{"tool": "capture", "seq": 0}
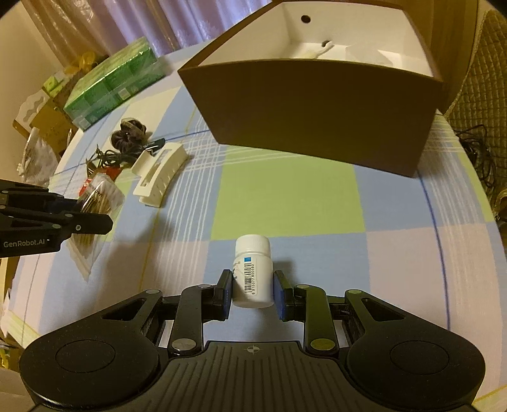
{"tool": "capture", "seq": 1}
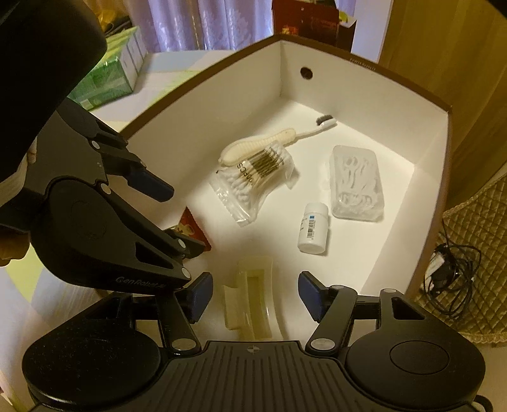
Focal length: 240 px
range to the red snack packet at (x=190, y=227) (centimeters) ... 23.4
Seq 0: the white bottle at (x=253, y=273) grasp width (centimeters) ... 2.4
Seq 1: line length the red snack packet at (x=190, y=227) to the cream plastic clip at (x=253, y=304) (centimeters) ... 10.0
